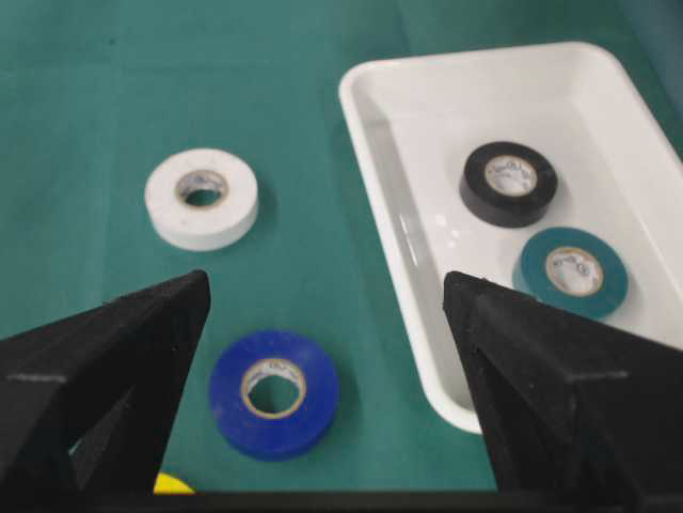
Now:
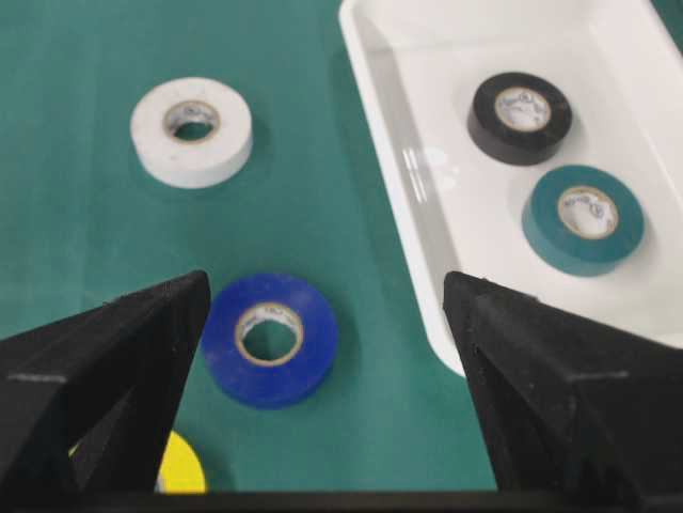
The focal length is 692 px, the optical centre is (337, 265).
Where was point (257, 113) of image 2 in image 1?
[263, 182]
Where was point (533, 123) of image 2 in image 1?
[521, 188]
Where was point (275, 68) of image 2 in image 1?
[280, 140]
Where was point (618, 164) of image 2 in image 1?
[602, 226]
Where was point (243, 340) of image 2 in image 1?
[249, 394]
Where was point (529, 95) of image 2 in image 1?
[517, 163]
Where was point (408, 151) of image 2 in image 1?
[404, 217]
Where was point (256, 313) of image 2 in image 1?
[261, 368]
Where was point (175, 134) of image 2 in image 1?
[186, 200]
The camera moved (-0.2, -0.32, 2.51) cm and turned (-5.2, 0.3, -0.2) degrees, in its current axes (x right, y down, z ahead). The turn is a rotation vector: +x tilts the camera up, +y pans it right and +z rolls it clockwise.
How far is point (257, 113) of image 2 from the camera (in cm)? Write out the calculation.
In image 1: (263, 182)
Lens distortion: small
Corrected for the turn = (263, 182) rotated by (5.2, -0.3, 0.2) degrees = (259, 117)
Shift in y = 117 - 113 = 4 px, too small to triangulate
Depth by eye: about 47.1 cm
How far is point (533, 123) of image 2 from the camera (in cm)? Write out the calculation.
In image 1: (521, 188)
Lens distortion: small
Corrected for the turn = (521, 188) rotated by (5.2, -0.3, 0.2) degrees = (520, 124)
Shift in x = 520 - 533 = -13 px
Pixels from centre = 520 - 337 = 183 px
Depth = (focal length * move right - pixels from centre * move ahead) / shift = (692 * (-0.2) - 183 * 2.51) / (-13) = (-138.4 - 459.33) / (-13) = -597.73 / (-13) = 46.0 cm
